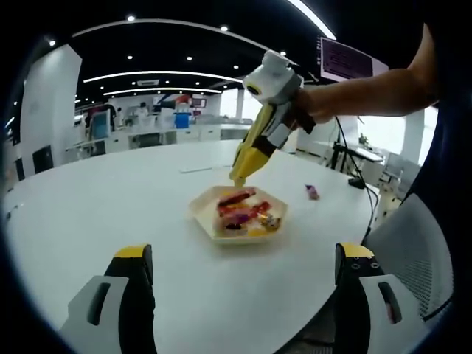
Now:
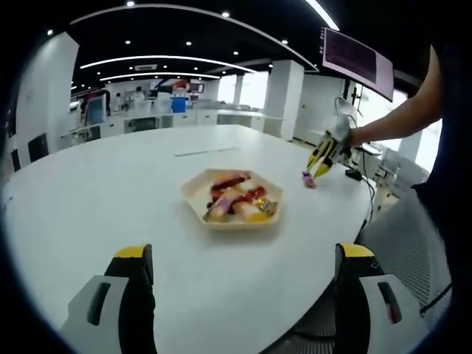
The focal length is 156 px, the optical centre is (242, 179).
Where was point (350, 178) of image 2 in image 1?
[353, 186]
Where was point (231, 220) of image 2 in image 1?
[237, 234]
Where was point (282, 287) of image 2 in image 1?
[287, 296]
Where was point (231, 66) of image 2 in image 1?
[232, 80]
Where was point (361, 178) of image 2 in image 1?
[364, 186]
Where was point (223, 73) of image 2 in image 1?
[225, 87]
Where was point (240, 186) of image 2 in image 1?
[246, 202]
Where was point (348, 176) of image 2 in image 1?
[351, 185]
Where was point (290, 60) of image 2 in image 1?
hidden
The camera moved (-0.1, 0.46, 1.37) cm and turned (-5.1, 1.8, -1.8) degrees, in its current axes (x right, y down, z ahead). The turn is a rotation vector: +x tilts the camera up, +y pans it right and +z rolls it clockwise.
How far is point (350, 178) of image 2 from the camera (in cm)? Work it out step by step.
Match in image 1: (353, 186)
Lens distortion: too large to triangulate
Depth by eye: about 57.7 cm
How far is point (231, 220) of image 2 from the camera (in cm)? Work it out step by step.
Match in image 1: (237, 234)
Lens distortion: small
With the camera's turn undone = (237, 234) rotated by (5.1, -1.8, 1.8) degrees = (231, 219)
Disparity in y = 219 - 220 = -1 px, too small to triangulate
Depth by eye: about 27.4 cm
